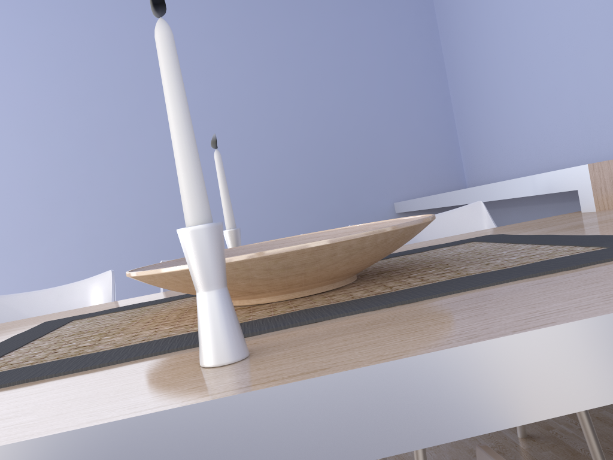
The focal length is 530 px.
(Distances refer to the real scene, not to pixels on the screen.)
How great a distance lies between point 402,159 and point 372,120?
29cm

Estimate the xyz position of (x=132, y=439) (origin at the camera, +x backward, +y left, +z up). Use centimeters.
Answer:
(-36, 12, -14)

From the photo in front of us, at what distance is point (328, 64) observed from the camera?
10.2ft

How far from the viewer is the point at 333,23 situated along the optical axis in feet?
10.2

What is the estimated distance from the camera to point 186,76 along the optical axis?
9.94 ft

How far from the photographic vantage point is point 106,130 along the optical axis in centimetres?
298

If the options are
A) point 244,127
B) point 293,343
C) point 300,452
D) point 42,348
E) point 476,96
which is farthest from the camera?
point 244,127

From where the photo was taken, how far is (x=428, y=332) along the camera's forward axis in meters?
0.44

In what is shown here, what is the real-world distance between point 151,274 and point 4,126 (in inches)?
108

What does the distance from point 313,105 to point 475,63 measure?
91 centimetres

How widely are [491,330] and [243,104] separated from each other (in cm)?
281

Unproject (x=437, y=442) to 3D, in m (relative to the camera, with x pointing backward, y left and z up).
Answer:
(-0.38, -0.09, -0.15)

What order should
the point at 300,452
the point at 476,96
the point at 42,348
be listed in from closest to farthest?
the point at 300,452 → the point at 42,348 → the point at 476,96

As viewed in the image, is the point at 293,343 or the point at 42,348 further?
the point at 42,348

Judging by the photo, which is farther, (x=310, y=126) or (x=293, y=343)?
(x=310, y=126)

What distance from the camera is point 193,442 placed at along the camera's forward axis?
365mm

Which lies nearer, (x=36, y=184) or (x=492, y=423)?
(x=492, y=423)

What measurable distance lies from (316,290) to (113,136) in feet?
8.37

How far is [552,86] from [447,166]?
3.41ft

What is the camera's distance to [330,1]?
3116 mm

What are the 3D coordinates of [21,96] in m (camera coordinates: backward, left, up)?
(-2.93, 1.58, 0.74)

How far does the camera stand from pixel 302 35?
3098 millimetres

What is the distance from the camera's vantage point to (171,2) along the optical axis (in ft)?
9.91
